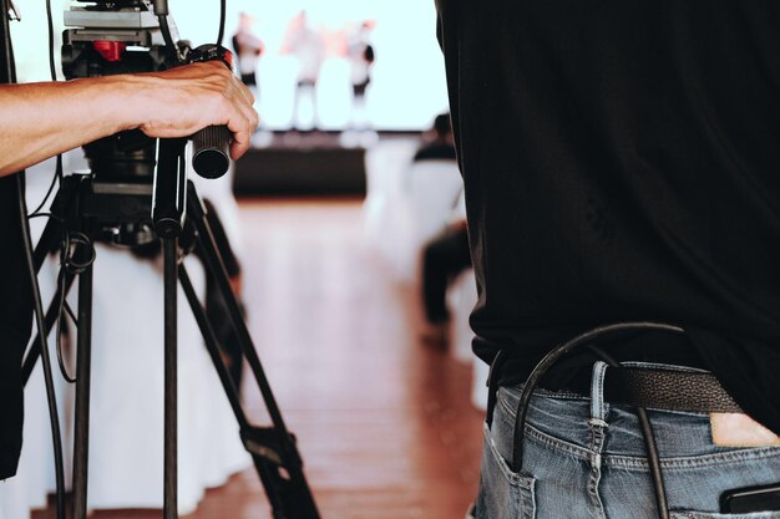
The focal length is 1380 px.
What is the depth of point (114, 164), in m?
1.508
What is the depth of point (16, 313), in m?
1.499
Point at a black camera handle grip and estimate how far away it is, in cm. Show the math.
Position in the image: (212, 135)
Endpoints: (211, 177), (212, 45)
Size in pixels = √((212 − 211)² + (177 − 45)²) = 132 px
Actual size ≈ 12.5 cm
Distance from the camera = focal length × actual size ÷ size in pixels = 1380 × 12.5 ÷ 132 = 130.7 cm
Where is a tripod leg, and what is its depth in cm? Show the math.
Position in the image: (226, 382)
Endpoints: (181, 268), (278, 507)
Size in pixels = √((278 − 181)² + (507 − 268)²) = 258 px
Actual size ≈ 31.6 cm
Distance from the camera = focal length × actual size ÷ size in pixels = 1380 × 31.6 ÷ 258 = 169.0 cm
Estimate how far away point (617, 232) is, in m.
1.253
